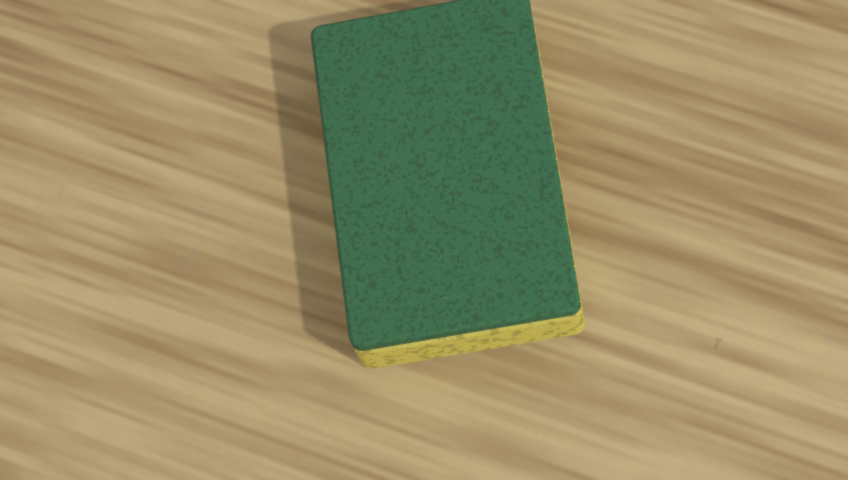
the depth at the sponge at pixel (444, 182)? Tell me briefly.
Its depth is about 60.2 centimeters.
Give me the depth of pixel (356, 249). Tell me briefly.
Looks like 59.9 centimeters.
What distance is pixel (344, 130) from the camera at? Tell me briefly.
61.2 centimeters.
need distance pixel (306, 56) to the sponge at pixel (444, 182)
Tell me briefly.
Looks like 7.4 centimeters.
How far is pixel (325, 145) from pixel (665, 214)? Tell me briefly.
Approximately 10.0 centimeters.
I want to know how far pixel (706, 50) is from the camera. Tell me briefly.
Roughly 63.2 centimeters.
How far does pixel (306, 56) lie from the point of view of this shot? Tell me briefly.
About 64.9 centimeters.
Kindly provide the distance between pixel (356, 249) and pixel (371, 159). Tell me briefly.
Around 2.7 centimeters.
